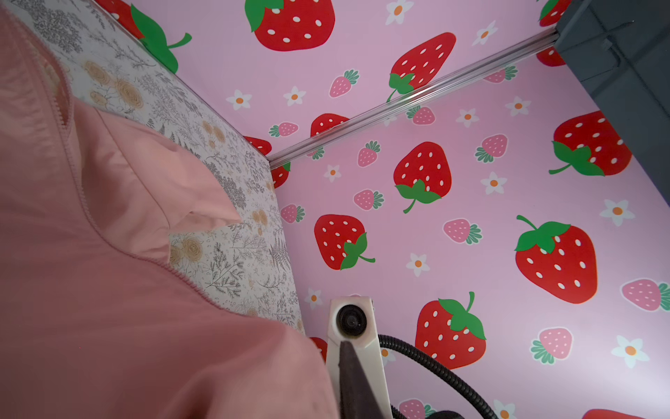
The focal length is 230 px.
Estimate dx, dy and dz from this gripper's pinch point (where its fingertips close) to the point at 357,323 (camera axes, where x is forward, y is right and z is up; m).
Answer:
(0.078, 0.025, -0.020)

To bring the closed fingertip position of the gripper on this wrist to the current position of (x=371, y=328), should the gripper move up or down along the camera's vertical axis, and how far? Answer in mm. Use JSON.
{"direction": "down", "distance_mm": 21}

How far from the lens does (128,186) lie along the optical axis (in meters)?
0.25

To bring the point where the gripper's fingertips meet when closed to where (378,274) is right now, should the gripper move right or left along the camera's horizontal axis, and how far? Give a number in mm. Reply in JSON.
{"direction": "right", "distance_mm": 161}

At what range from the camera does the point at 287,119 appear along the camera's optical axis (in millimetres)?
726

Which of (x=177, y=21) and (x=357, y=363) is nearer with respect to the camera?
(x=357, y=363)

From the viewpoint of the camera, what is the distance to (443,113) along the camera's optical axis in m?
0.75

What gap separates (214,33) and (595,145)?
94.9cm

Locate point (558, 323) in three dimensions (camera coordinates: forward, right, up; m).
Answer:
(0.570, 0.568, -0.235)

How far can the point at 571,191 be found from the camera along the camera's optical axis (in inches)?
23.94

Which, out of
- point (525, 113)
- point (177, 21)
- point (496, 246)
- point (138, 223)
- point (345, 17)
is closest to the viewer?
point (138, 223)

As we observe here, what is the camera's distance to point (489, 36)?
0.65m

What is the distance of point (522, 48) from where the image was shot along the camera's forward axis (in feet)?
2.30

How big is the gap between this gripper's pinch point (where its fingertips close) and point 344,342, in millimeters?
15

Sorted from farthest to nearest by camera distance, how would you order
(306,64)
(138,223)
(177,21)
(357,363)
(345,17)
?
(306,64) → (345,17) → (177,21) → (138,223) → (357,363)

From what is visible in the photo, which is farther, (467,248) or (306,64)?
(467,248)

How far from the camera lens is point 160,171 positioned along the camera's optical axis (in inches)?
11.09

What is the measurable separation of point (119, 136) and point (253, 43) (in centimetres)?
36.5

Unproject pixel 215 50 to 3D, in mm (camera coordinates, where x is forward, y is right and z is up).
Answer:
(487, -229, 328)

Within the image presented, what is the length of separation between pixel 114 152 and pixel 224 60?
1.204ft

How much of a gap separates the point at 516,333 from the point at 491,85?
0.67 metres

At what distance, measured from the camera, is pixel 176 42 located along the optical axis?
452 mm

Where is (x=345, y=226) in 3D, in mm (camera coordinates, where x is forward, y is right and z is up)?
(769, 65, -19)

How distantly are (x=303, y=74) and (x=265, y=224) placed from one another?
380 mm

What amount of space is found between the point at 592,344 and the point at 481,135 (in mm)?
553

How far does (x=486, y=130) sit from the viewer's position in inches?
27.55

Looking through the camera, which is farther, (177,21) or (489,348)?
(489,348)
